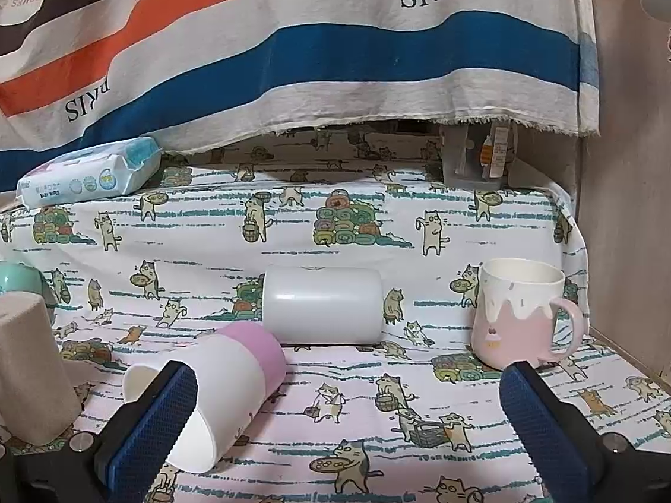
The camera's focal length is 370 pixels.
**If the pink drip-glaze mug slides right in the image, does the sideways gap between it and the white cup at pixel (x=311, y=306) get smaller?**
no

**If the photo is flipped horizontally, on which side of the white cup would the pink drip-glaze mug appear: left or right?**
left

